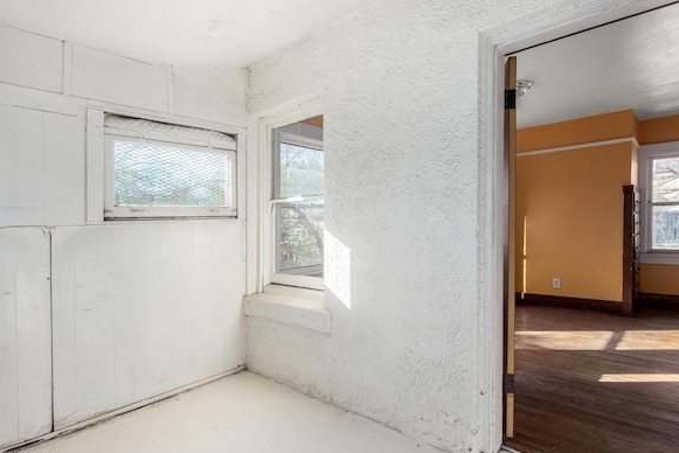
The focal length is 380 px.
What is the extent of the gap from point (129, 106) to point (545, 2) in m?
2.28

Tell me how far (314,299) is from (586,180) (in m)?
4.37

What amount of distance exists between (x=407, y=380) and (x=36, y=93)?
2.49m

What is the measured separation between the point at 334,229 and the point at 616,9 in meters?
1.64

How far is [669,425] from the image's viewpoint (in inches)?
86.1

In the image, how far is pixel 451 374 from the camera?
185 cm

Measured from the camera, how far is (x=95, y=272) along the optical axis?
7.19ft

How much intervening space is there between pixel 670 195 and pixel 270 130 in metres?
5.67

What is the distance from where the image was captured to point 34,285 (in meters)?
1.97

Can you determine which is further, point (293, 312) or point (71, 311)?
point (293, 312)

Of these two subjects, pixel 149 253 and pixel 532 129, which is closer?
pixel 149 253

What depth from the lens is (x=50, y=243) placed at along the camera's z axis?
2025mm

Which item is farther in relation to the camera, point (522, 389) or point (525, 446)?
point (522, 389)

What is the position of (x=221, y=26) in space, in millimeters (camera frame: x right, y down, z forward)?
(-676, -1143, 2167)

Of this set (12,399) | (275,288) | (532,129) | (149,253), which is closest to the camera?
(12,399)

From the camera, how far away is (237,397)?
97.9 inches

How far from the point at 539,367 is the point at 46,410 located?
11.2 feet

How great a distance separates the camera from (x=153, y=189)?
248cm

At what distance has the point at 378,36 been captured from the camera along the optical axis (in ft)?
7.05

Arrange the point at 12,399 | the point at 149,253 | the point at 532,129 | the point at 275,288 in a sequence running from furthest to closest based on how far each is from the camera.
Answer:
the point at 532,129, the point at 275,288, the point at 149,253, the point at 12,399

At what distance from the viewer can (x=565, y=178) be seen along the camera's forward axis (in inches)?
209

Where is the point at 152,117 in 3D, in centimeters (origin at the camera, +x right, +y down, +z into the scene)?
(-122, -71, 245)

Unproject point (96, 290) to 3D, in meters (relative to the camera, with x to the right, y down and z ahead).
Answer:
(-1.43, 0.38, 2.19)
